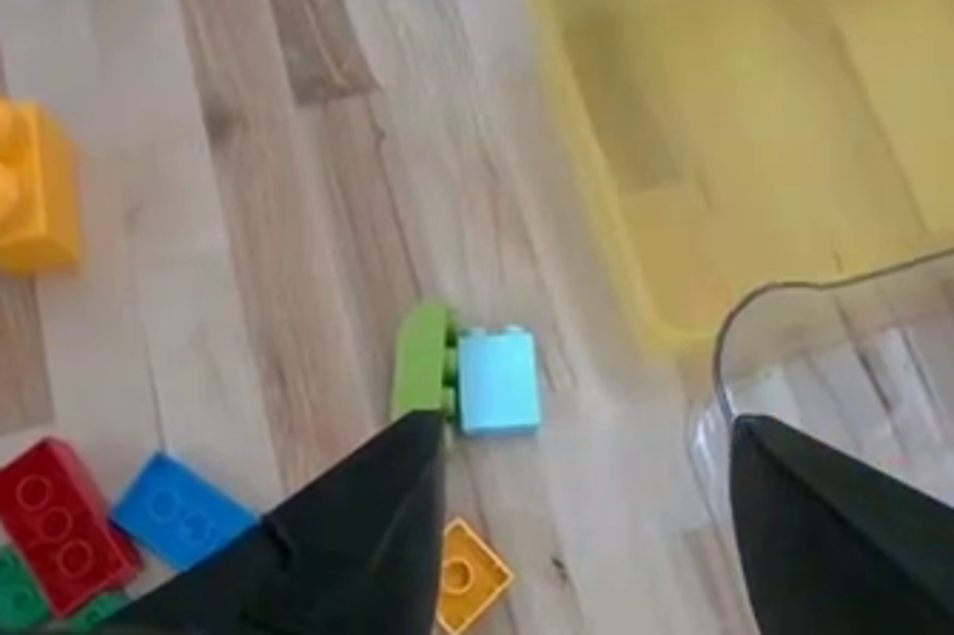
[request] Tell me the sideways offset of the small blue brick seen at column 177, row 513 relative to the end effector. In centimetres, please. No need to be exact. Count right as positive.
[reply] -14
[request] Tell me the sideways offset of the yellow brick seen at column 12, row 186 relative to the end effector. In centimetres, please. No need to be exact. Count right as positive.
[reply] -21
[request] Which way, up or down in its own camera frame, should the end effector shift to point directly at the small blue brick seen at column 177, row 513?
[reply] down
[request] distance from camera to the small blue brick seen at column 177, row 513 (centimetres)? No need to be exact.
[reply] 37
[request] How much farther forward along the tool axis is the yellow brick seen at column 12, row 186 than the fingertips (centimetres)? No need to be exact.
[reply] 27
